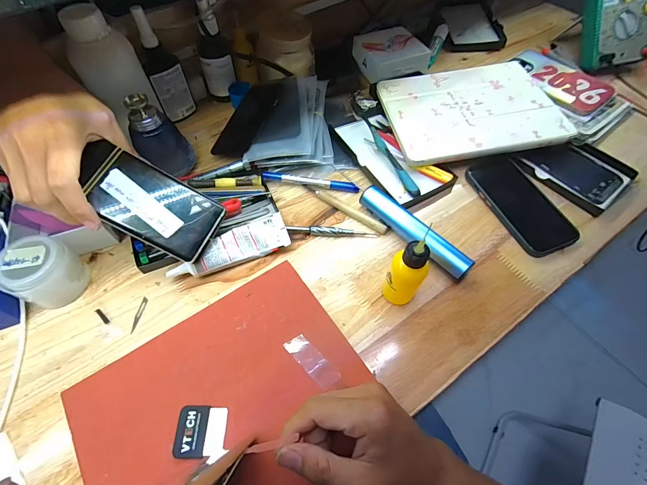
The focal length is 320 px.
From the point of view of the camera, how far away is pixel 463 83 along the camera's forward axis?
1.704 ft

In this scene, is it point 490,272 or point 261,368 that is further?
point 490,272

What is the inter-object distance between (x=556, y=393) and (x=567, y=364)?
96 mm

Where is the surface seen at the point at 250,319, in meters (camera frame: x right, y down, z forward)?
(-0.076, 0.081, 0.339)

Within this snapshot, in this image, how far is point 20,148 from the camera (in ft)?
0.893

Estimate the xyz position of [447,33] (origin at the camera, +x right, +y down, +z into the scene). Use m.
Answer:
(0.244, -0.411, 0.636)

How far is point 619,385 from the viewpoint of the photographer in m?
0.979

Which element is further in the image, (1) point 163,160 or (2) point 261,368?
(1) point 163,160

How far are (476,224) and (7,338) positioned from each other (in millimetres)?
545

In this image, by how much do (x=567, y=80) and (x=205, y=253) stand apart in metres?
0.637

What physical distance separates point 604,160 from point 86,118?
64.8 cm

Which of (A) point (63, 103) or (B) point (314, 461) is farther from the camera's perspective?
(A) point (63, 103)

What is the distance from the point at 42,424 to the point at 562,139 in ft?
2.218

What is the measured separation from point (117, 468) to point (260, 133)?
415mm

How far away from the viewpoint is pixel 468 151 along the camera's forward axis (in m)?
0.447

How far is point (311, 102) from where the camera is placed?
0.487 metres

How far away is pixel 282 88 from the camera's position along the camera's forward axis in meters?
0.519

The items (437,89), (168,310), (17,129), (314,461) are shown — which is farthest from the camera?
(437,89)

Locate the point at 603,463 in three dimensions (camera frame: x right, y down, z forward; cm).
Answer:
(45.5, 35.9, 52.6)

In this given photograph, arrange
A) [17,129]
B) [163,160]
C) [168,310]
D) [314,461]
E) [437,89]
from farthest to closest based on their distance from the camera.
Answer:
1. [437,89]
2. [163,160]
3. [168,310]
4. [17,129]
5. [314,461]

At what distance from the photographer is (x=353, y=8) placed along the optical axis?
1.938ft

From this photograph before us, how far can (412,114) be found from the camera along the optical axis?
487mm

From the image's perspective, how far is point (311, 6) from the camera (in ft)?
1.899
